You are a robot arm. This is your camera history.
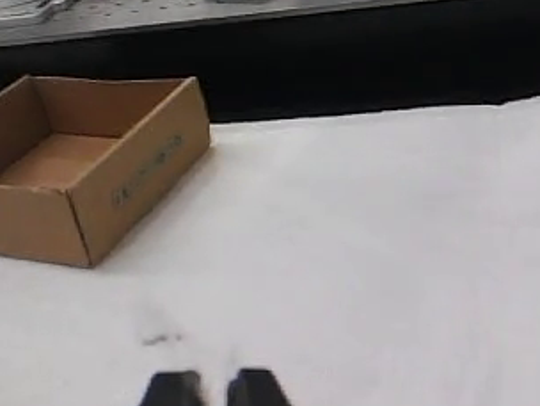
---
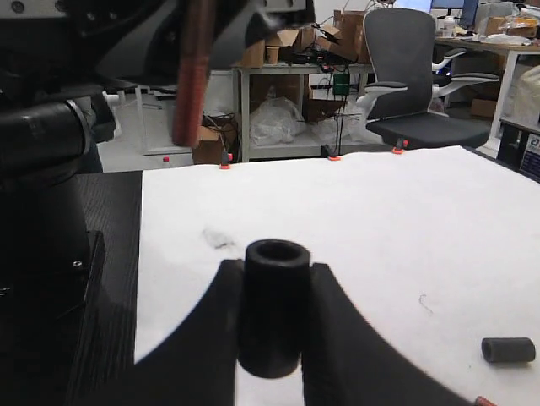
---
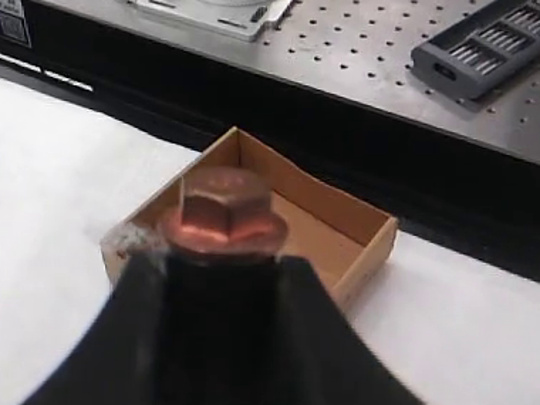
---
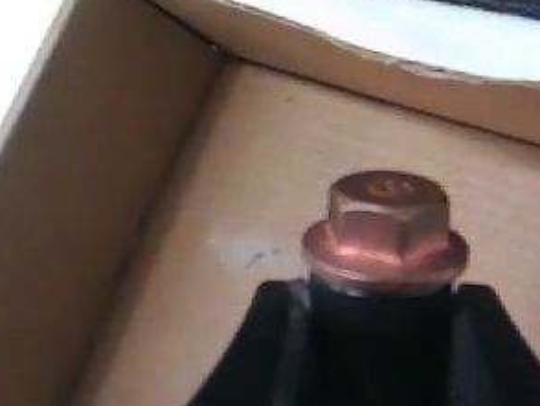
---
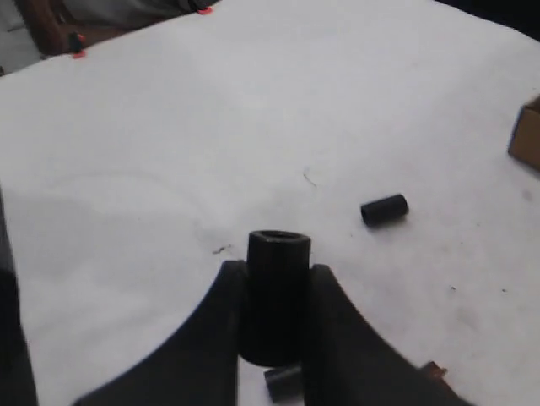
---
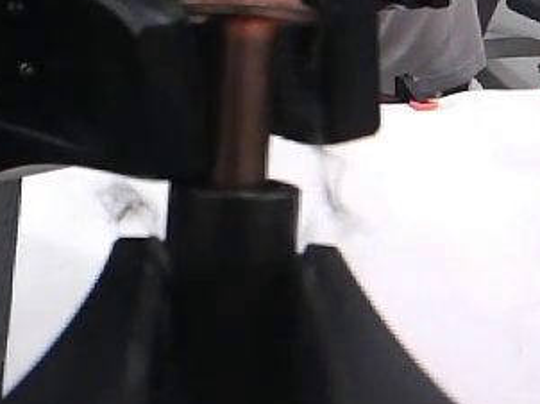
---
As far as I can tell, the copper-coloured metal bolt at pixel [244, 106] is 11 centimeters from the camera.
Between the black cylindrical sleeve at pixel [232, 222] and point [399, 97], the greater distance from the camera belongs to point [399, 97].
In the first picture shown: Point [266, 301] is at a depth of 44 centimeters.
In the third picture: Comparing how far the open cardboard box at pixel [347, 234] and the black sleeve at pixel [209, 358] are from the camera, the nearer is the black sleeve.
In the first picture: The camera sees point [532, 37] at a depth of 60 centimeters.
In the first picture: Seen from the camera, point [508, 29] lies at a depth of 60 centimeters.
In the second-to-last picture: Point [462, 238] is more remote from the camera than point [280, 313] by 20 centimeters.
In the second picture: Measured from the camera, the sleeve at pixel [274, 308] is 11 centimeters away.
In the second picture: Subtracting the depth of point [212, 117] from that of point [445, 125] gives -49 centimeters.
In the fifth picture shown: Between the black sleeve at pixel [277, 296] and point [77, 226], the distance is 31 centimeters.
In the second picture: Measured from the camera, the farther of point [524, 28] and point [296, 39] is point [524, 28].
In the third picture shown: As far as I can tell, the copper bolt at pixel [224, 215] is 11 centimeters from the camera.
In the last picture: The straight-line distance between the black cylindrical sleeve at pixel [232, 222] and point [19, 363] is 37 centimeters.
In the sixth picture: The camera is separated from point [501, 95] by 76 centimeters.
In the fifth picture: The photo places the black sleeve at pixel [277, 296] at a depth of 11 centimeters.
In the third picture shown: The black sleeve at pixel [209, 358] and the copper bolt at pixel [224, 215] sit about 2 centimeters from each other.
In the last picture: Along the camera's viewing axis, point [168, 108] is 11 centimeters out.
